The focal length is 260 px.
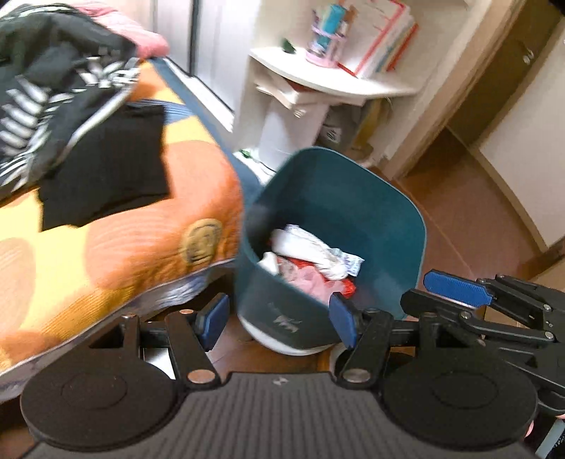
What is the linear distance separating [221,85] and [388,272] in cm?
89.6

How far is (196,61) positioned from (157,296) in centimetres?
104.2

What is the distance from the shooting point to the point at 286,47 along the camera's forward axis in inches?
23.68

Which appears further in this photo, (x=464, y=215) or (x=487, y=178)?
(x=487, y=178)

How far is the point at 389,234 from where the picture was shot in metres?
0.419

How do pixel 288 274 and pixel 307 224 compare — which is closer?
pixel 288 274

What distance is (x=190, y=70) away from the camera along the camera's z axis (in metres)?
0.981

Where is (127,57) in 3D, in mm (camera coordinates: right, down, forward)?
(-273, -319, 333)

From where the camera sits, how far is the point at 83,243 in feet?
0.929

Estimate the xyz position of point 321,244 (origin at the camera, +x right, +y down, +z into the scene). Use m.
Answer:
(0.071, 0.015, 0.454)

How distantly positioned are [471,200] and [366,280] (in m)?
1.257

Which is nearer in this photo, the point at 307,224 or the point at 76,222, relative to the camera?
the point at 76,222

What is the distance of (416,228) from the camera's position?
0.360 meters

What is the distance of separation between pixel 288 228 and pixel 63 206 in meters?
0.383

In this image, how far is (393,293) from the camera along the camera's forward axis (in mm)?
342

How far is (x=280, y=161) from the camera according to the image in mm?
873

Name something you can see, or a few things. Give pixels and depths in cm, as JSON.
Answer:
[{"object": "pink pen holder", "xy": [327, 37], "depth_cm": 52.7}, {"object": "flat black garment", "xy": [106, 173], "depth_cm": 29.3}, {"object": "brown wooden floor", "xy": [470, 219], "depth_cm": 113.1}]

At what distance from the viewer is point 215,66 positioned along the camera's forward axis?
854mm
